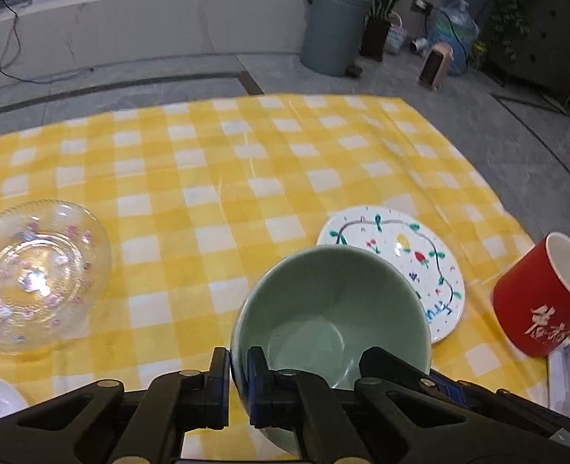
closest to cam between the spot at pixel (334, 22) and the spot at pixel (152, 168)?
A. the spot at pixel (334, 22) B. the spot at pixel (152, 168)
B
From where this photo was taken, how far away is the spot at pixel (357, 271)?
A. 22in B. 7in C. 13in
B
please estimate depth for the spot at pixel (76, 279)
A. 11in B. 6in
A
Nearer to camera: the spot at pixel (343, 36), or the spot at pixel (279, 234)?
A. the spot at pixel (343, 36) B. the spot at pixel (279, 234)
B
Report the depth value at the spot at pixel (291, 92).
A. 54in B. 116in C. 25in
A
